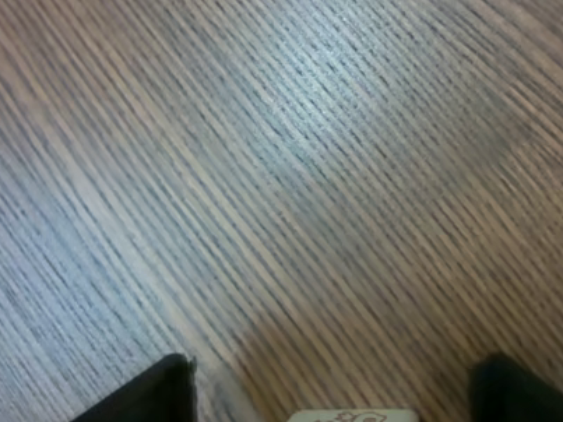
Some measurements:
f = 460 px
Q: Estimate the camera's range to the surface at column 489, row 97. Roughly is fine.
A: approximately 10 centimetres
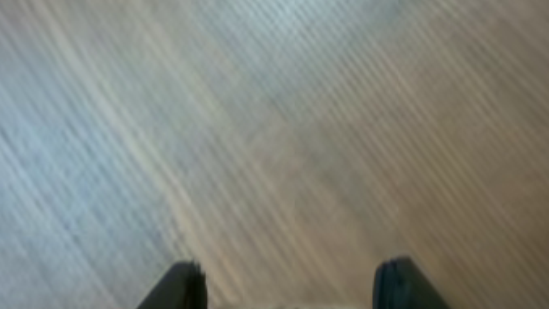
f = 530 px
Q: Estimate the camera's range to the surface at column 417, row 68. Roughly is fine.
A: approximately 14 centimetres
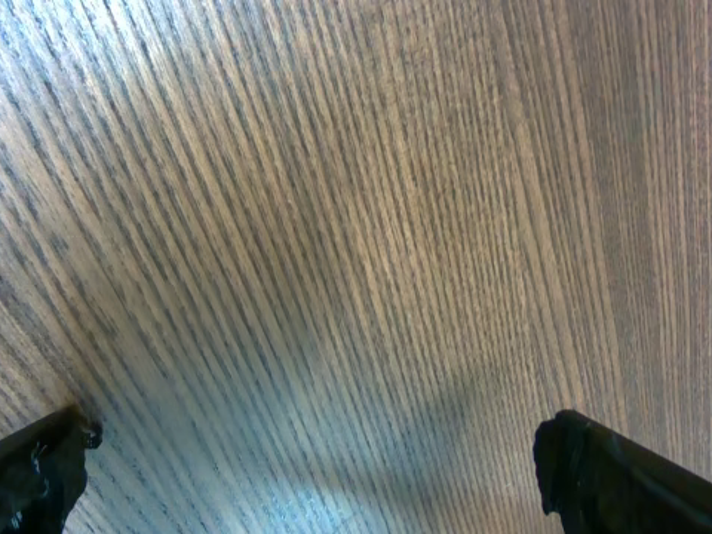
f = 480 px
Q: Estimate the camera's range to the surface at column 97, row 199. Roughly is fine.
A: approximately 8 centimetres
